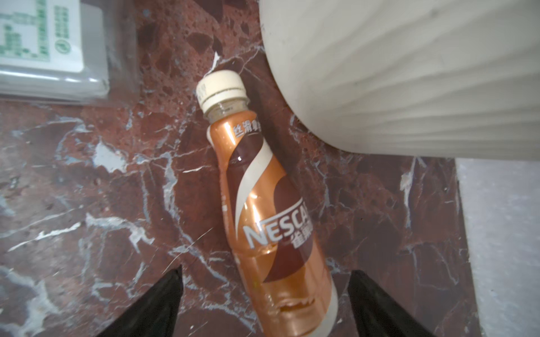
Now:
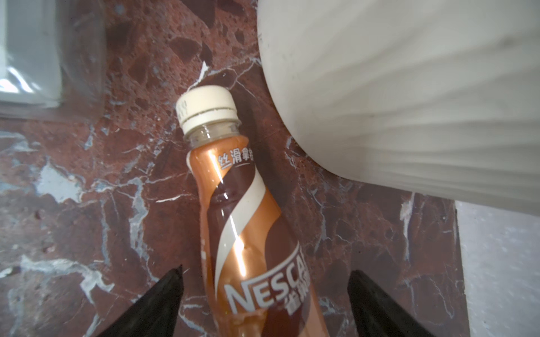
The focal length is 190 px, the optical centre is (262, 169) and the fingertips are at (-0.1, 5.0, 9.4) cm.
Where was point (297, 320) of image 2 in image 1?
[302, 253]
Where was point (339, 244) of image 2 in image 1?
[342, 211]
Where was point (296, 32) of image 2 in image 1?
[292, 20]
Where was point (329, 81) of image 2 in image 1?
[321, 59]
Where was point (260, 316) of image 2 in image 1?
[272, 248]
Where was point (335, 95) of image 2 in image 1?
[327, 70]
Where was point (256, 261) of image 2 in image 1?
[267, 207]
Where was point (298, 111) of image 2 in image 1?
[298, 89]
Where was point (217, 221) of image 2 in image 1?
[234, 178]
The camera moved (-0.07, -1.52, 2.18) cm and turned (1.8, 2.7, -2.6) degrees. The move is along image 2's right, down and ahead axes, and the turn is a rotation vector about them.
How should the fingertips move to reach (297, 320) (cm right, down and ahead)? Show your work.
In image 1: (302, 253)
Lens distortion: small
Without the rotation = (302, 253) rotated by (-1.8, -2.7, 2.6) degrees = (289, 261)
Shift in y = 261 - 320 = -59 px
Pixels from centre = 261 - 169 = 92 px
Depth = (focal length · move down - pixels from centre · move ahead) / shift = (190 · (-1.52) - 92 · 2.18) / (-59) = (-288.8 - 200.56) / (-59) = -489.36 / (-59) = 8.3 cm
Right of the camera ≈ 1.5 cm
Down from the camera ≈ 6.2 cm
From the fingertips = (right, down, depth) - fingertips = (1.5, 6.2, 8.3) - (-0.1, 5.0, 9.4) = (1.6, 1.2, -1.1) cm
Between the fingers? yes
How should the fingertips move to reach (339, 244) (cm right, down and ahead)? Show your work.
In image 1: (342, 211)
Lens distortion: small
Without the rotation = (342, 211) rotated by (-1.8, -2.7, 2.6) degrees = (330, 220)
Shift in y = 220 - 244 = -24 px
Pixels from centre = 220 - 169 = 51 px
Depth = (focal length · move down - pixels from centre · move ahead) / shift = (190 · (-1.52) - 51 · 2.18) / (-24) = (-288.8 - 111.18) / (-24) = -399.98 / (-24) = 16.7 cm
Right of the camera ≈ 6.7 cm
Down from the camera ≈ 6.2 cm
From the fingertips = (right, down, depth) - fingertips = (6.7, 6.2, 16.7) - (-0.1, 5.0, 9.4) = (6.8, 1.2, 7.3) cm
Between the fingers? no
